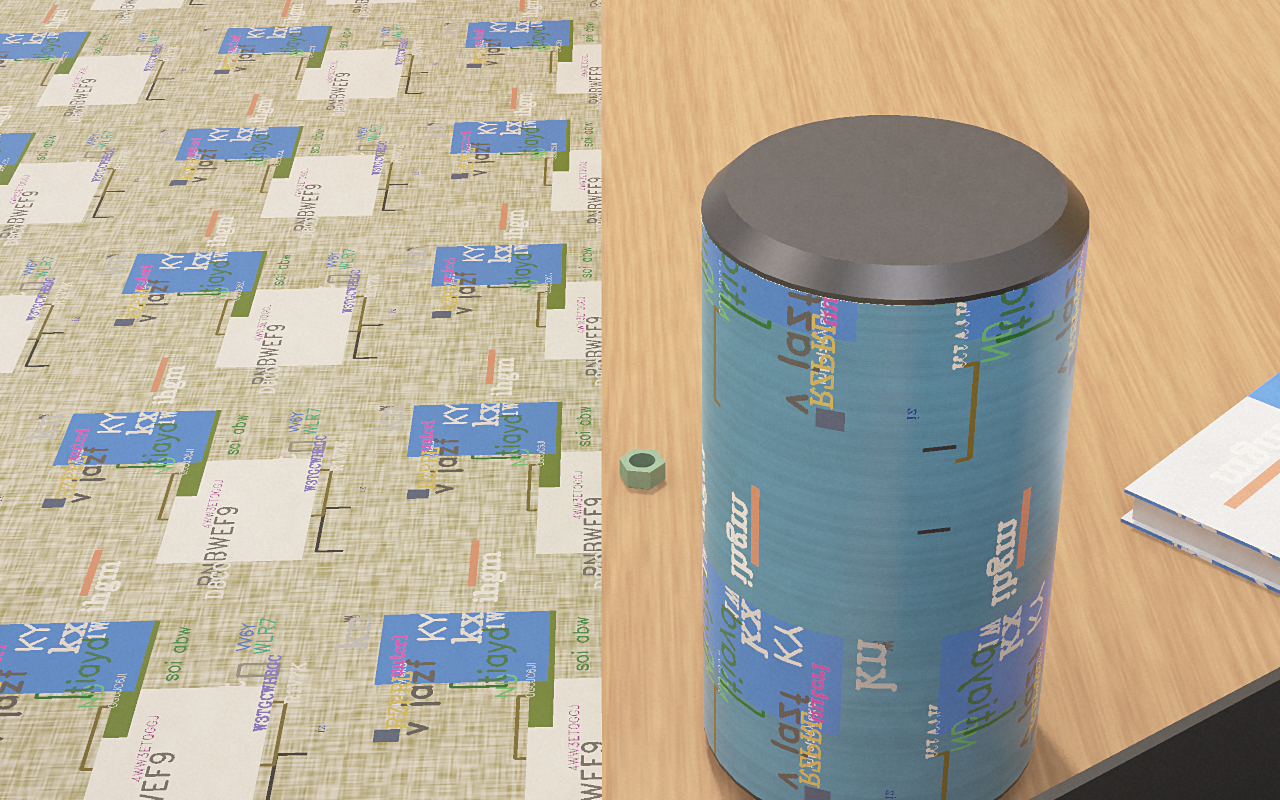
The can seen at [883, 454] sits 346 millimetres from the camera.
By my estimate, the nut seen at [642, 468] is 494 millimetres from the camera.
Seen from the camera, point [870, 410] lies at a depth of 342 millimetres.
